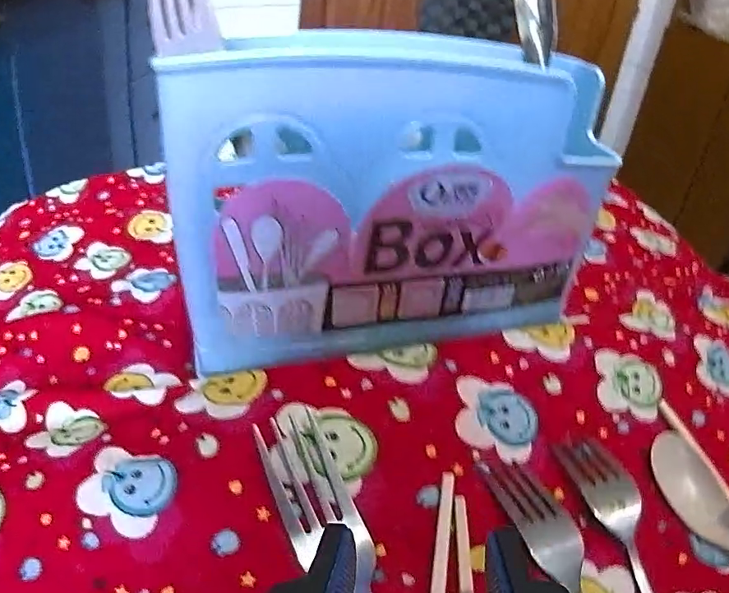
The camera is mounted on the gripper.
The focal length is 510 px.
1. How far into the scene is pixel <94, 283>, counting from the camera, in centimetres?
Roughly 28.3 centimeters from the viewpoint.
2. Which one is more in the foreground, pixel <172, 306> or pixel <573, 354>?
Pixel <573, 354>, it seems.
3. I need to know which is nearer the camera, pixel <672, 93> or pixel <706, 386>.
It looks like pixel <706, 386> is nearer.
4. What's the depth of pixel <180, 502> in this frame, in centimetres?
It's about 15.7 centimeters away.
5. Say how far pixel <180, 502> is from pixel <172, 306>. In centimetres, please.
That's roughly 13.2 centimeters.
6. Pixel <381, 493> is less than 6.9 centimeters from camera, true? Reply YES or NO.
NO
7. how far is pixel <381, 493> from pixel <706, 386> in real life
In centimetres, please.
My estimate is 18.7 centimeters.
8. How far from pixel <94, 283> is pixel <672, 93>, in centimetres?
Looks like 125.0 centimeters.
